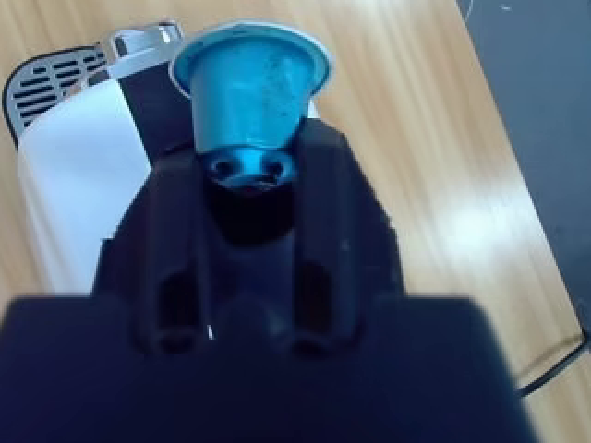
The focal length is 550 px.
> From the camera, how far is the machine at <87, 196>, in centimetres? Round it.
15 centimetres
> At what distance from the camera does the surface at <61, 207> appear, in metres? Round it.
0.16 metres
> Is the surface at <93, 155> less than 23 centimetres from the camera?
yep
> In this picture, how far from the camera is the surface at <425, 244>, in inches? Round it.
18 inches
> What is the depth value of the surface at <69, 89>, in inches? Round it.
13 inches
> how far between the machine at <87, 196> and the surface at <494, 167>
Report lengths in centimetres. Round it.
43 centimetres
